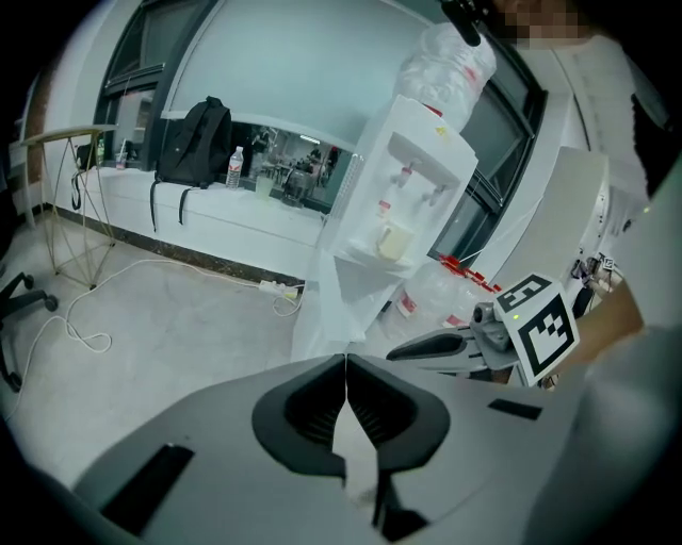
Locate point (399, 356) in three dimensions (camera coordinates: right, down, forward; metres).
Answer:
(0.070, 0.104, 0.184)

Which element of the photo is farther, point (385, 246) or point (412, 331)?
point (412, 331)

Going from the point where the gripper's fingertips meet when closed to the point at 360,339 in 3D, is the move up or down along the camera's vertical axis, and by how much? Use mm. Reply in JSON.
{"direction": "down", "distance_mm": 242}

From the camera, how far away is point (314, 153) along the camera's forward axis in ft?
2.71

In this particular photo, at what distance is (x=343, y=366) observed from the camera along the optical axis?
0.10m

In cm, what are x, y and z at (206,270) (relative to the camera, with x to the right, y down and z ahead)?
(-70.3, -1.6, 67.7)

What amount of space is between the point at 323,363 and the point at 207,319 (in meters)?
0.68

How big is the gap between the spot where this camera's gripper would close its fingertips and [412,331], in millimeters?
783

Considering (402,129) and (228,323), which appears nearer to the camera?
(402,129)

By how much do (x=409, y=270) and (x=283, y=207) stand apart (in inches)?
23.84

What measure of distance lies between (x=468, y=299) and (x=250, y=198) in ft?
4.01

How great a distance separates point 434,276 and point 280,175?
40.76 inches

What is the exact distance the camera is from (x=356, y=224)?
416mm

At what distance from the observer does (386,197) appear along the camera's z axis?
39.8 centimetres

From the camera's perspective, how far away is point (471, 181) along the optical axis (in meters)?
0.87

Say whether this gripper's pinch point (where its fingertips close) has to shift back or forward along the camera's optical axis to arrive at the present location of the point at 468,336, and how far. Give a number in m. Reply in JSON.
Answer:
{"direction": "forward", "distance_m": 0.041}

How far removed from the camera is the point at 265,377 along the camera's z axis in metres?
0.07

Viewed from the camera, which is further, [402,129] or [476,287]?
[476,287]

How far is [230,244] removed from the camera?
64.8 centimetres

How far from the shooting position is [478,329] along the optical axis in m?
0.14

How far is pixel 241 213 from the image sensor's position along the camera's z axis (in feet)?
1.95

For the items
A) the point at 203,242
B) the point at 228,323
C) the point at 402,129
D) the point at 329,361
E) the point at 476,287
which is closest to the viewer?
the point at 329,361

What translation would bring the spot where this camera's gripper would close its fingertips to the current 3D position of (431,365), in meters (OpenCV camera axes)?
(0.077, 0.036, 0.023)

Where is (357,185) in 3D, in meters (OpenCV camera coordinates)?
(0.032, -0.207, 0.348)

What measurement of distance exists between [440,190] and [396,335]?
0.72m

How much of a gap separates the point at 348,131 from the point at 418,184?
68.0cm

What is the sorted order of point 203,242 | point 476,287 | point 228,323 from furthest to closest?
point 476,287 > point 203,242 > point 228,323
